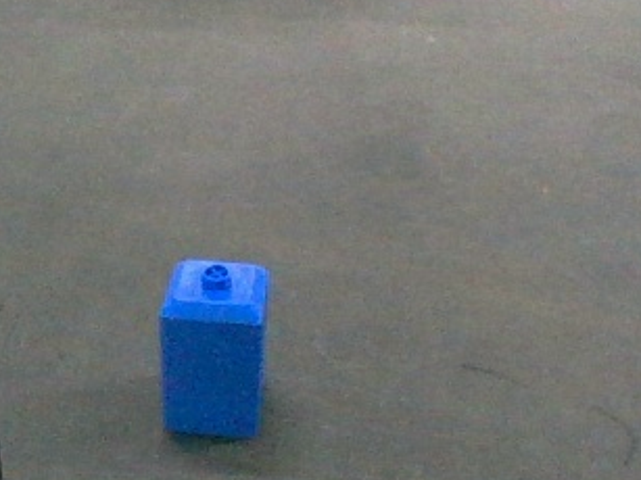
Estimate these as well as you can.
Prompt: For this image, determine the depth of the spot at (514,94). Give it in centimetres. A rough figure will do. Leave out the unit.
Response: 86

Prompt: Would you say the spot at (372,142) or the spot at (541,439) is farther from the camera?
Response: spot at (372,142)

Prompt: At what distance from the camera does the spot at (351,343) appear, in centimetres? A rough figure will do. Leave out the unit.
Response: 47

